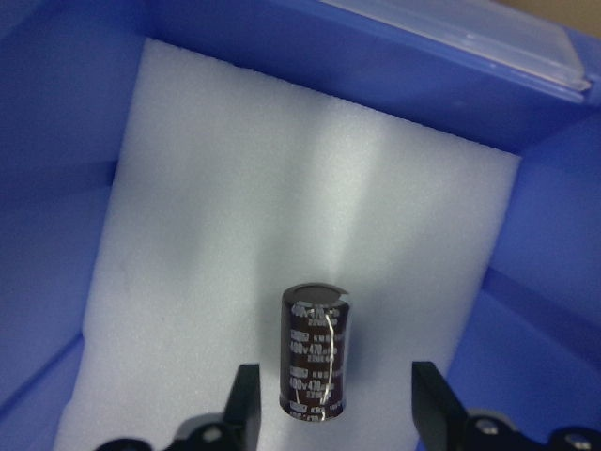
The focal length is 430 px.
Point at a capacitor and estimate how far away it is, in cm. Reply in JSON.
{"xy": [315, 309], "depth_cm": 19.3}
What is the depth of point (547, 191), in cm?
19.0
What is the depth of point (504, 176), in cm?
21.5
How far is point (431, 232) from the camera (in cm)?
21.8
